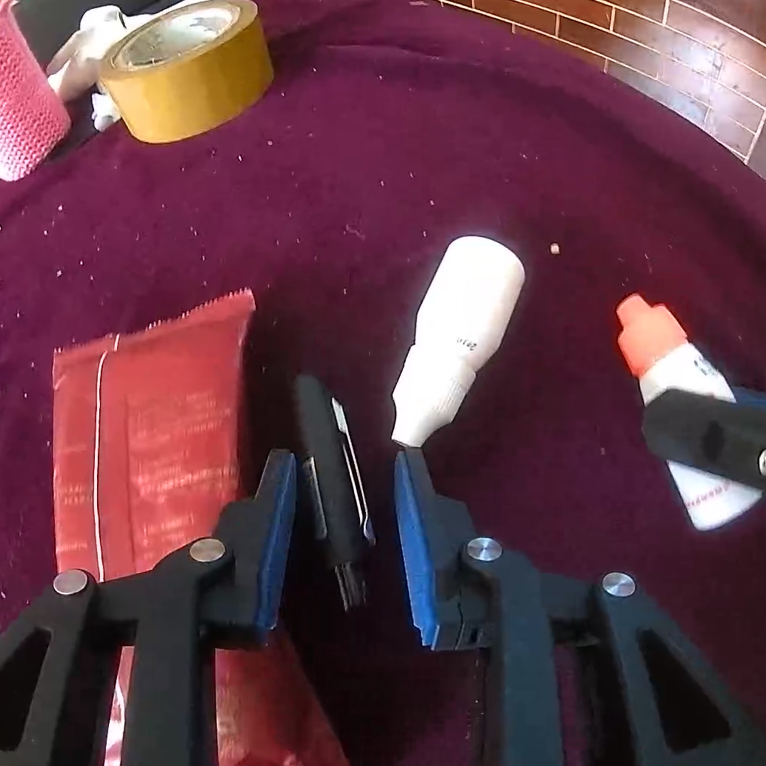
Q: If every pixel's x is replaced by image width minus x, does the white bottle at pixel (460,337) then sit to the right or left of the red packet at pixel (149,433)?
[a] left
[b] right
A: a
Q: Using column numbers that increase to the right, is the column of the red packet at pixel (149,433) the smaller number compared with the white bottle at pixel (460,337)?
[a] no
[b] yes
A: b
